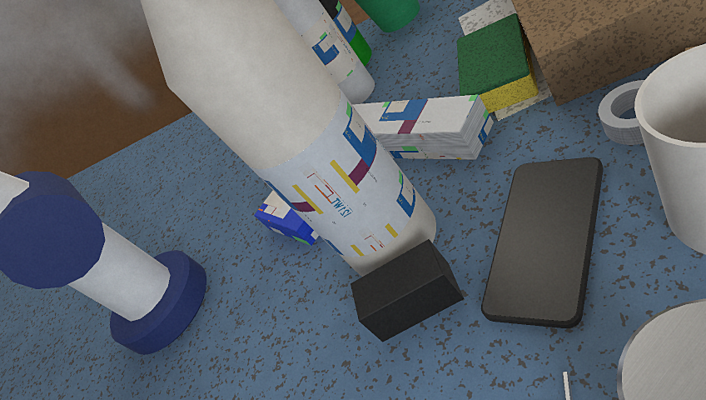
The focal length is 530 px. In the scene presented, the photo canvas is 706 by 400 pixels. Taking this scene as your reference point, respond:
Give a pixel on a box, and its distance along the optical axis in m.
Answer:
[405,291], 0.389 m

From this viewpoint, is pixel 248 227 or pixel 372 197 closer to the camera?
pixel 372 197

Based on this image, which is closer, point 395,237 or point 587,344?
point 587,344

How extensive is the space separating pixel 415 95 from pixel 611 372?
0.373 m

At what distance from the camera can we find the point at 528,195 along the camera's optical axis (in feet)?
1.377

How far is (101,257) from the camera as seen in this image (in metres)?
0.521

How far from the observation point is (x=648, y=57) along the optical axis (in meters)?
0.436

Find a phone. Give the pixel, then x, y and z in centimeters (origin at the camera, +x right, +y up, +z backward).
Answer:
(545, 244), at (13.9, -3.2, -38.4)

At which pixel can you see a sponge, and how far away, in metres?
(497,64), 0.504 metres

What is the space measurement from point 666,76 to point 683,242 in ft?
0.355

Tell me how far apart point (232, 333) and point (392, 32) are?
0.451 m

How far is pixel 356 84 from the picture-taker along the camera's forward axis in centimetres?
64.5

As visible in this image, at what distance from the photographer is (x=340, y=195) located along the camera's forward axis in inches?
15.17

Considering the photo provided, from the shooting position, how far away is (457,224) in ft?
1.484

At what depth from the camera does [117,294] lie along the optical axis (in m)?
0.541

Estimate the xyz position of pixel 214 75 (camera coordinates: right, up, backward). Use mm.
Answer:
(-81, 73, -312)

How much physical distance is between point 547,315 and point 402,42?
0.450 m

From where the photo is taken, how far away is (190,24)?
305mm

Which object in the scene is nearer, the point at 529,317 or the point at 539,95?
the point at 529,317

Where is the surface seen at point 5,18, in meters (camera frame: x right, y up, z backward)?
(-1.464, 0.763, -2.239)
